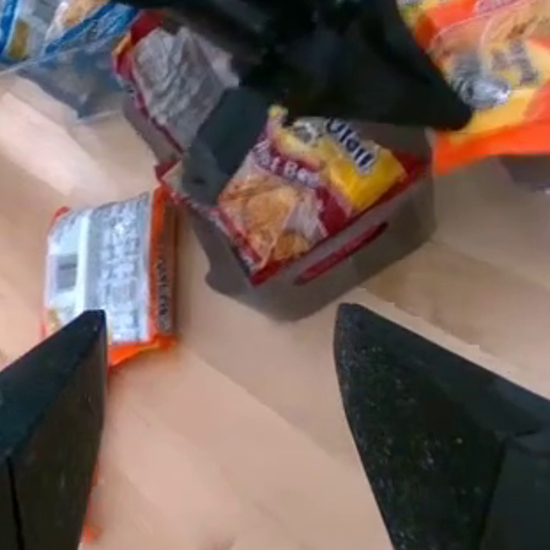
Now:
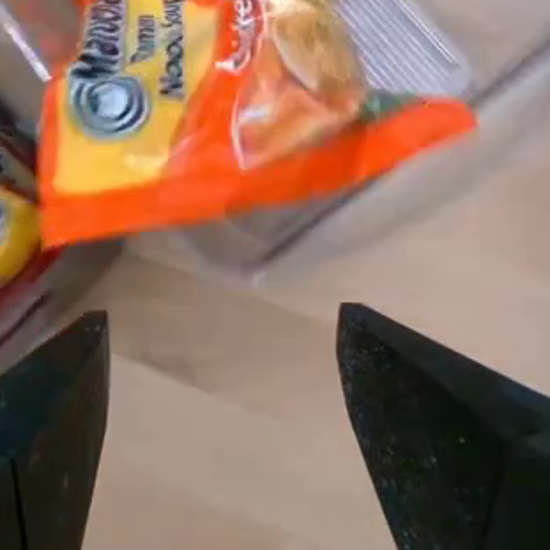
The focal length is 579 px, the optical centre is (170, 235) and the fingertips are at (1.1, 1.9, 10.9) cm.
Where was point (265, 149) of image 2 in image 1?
out of view
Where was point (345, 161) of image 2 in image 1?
out of view
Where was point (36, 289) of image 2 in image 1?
[376, 219]
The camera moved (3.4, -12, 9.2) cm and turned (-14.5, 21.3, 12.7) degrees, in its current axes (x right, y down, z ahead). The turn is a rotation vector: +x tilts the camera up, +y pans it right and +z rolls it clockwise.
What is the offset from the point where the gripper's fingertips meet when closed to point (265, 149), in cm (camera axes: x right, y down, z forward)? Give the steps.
Same point in image 1: out of view, so can't triangulate
Depth by eye ≈ 16.0 cm
Right of the camera = (x − centre x) × depth / focal length = (265 − 170) × 16.0 / 579 = 2.6 cm
Down from the camera = (y − centre y) × depth / focal length = (149 − 235) × 16.0 / 579 = -2.4 cm
From the fingertips = (right, down, depth) − fingertips = (2.6, -2.4, 16.0) − (1.1, 1.9, 10.9) = (1.5, -4.3, 5.1) cm
Between the fingers? no
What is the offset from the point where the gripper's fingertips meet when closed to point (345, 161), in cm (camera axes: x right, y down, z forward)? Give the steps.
Same point in image 1: out of view, so can't triangulate
Depth by eye ≈ 16.1 cm
Right of the camera = (x − centre x) × depth / focal length = (345 − 170) × 16.1 / 579 = 4.9 cm
Down from the camera = (y − centre y) × depth / focal length = (161 − 235) × 16.1 / 579 = -2.1 cm
From the fingertips = (right, down, depth) − fingertips = (4.9, -2.1, 16.1) − (1.1, 1.9, 10.9) = (3.8, -4.0, 5.2) cm
Between the fingers? no
